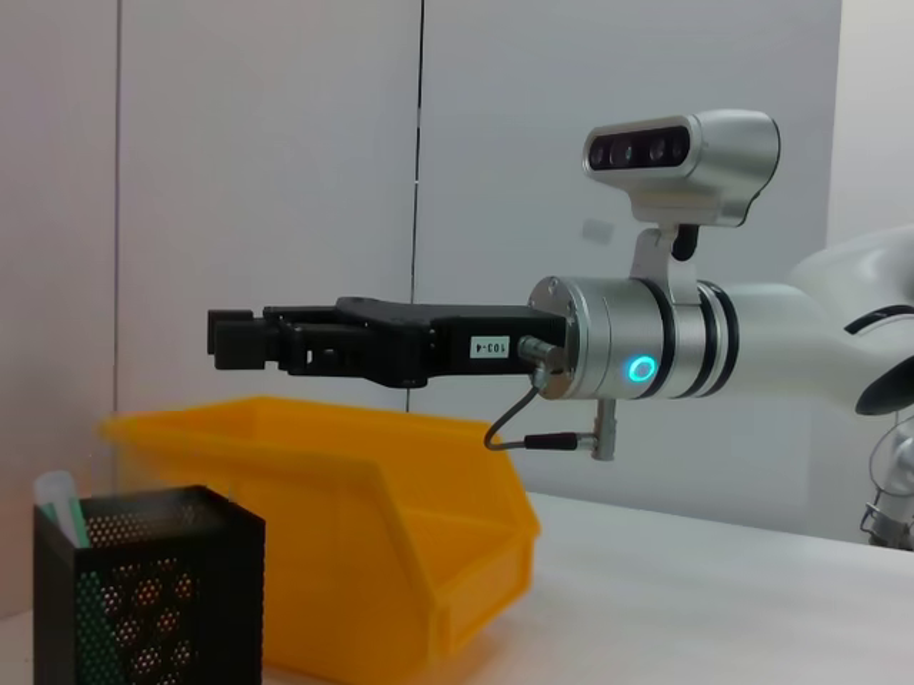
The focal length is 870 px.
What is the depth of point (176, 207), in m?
0.614
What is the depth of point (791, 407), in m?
0.786
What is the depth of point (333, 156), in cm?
78.1
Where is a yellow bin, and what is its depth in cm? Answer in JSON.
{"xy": [402, 524], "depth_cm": 40.7}
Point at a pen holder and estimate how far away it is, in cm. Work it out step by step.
Position in the image: (157, 605)
Endpoints: (34, 585), (262, 585)
Size in the image = 262 - 34 = 228 px
Real size ~ 9.1 cm
Depth = focal length * real size / size in the image = 870 * 9.1 / 228 = 34.7 cm
